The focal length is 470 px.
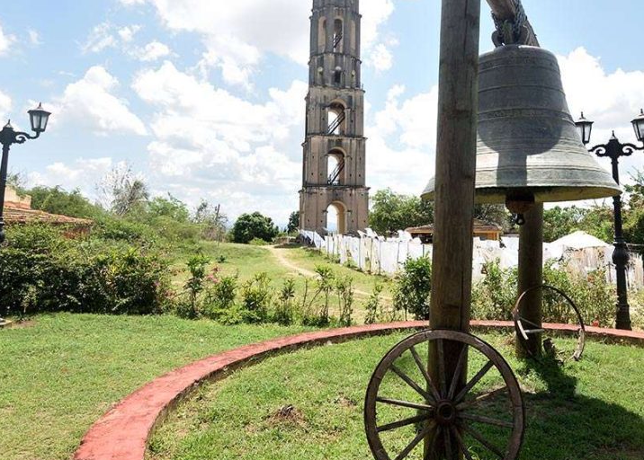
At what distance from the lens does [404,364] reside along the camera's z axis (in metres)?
5.32

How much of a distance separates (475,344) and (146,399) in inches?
101

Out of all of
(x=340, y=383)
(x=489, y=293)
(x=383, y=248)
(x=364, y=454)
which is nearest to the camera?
(x=364, y=454)

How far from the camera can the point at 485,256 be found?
13.4m

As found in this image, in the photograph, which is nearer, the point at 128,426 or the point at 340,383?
the point at 128,426

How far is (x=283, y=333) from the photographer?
24.7 ft

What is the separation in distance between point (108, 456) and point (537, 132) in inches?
128

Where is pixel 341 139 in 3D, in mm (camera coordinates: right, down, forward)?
(1505, -6957, 35360)

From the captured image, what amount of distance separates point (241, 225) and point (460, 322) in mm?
37149

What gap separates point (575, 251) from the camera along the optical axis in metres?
15.7

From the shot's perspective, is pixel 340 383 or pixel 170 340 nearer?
pixel 340 383

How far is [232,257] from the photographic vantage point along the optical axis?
2698 centimetres

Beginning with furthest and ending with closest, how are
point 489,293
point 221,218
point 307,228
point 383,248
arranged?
point 221,218
point 307,228
point 383,248
point 489,293

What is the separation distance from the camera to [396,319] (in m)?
9.07

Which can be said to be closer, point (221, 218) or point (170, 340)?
point (170, 340)

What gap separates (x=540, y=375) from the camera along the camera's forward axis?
4533 millimetres

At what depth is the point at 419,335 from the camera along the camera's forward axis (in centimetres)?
246

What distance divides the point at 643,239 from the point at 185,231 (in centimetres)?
2571

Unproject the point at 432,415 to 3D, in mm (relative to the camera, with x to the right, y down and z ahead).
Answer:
(599, 1000, 2602)

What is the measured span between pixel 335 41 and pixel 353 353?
3551cm

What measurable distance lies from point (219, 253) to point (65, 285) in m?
18.5

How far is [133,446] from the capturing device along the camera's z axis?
2.78m

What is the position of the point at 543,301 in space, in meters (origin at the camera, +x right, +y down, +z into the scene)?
(3.65, 1.16, 7.73)
